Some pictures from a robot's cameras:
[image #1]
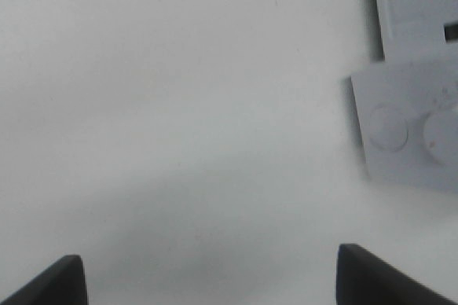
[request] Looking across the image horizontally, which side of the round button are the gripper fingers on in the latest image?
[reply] Left
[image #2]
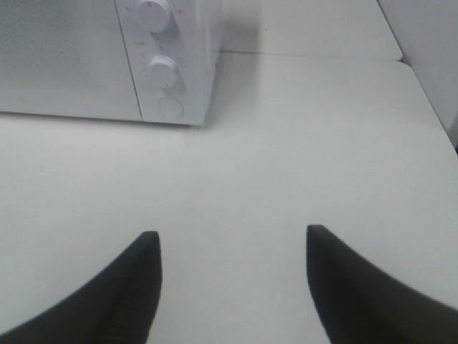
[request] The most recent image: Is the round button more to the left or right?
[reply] Left
